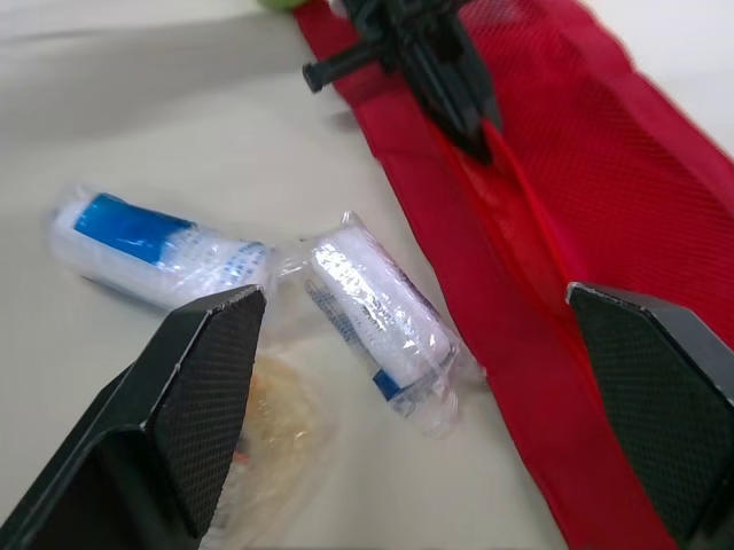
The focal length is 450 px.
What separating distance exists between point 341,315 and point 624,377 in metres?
0.111

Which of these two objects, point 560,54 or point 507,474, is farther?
point 560,54

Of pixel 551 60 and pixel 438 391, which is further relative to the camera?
pixel 551 60

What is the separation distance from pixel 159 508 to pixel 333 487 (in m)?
0.091

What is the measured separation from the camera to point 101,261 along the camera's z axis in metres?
0.173

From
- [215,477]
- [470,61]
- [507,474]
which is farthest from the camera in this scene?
[470,61]

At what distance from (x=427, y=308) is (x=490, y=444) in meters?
0.054

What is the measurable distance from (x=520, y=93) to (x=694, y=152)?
88 millimetres

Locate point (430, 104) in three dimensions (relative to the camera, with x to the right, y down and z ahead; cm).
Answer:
(3.0, -8.4, 21.7)

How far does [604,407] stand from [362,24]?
0.196m

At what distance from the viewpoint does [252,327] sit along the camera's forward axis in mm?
95

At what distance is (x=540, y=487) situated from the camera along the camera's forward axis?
5.79 inches

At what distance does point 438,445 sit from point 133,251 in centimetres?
13.3

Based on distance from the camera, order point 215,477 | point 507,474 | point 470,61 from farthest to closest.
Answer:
point 470,61 → point 507,474 → point 215,477

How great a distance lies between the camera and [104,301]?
17.7 centimetres

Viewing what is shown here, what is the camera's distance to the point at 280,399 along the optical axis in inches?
6.16

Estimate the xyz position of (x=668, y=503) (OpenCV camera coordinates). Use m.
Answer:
(0.046, 0.035, 0.068)

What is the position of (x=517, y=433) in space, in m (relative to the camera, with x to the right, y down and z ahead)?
(0.052, 0.055, 0.156)

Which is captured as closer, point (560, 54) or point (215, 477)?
point (215, 477)

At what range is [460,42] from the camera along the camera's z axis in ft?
0.697

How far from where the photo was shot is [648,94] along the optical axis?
239 millimetres

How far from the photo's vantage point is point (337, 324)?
0.569ft

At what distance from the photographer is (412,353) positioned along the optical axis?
16.7 centimetres
